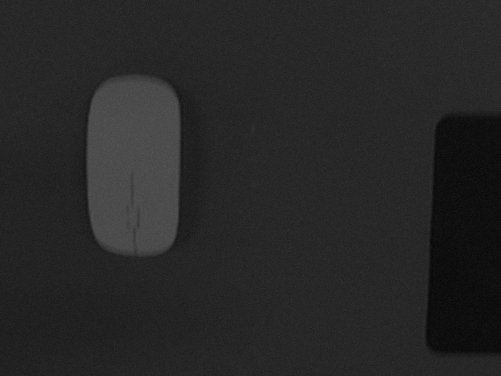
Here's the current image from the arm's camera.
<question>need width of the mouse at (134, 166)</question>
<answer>about 5.9 centimeters</answer>
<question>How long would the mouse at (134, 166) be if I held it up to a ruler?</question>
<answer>about 11.5 centimeters</answer>
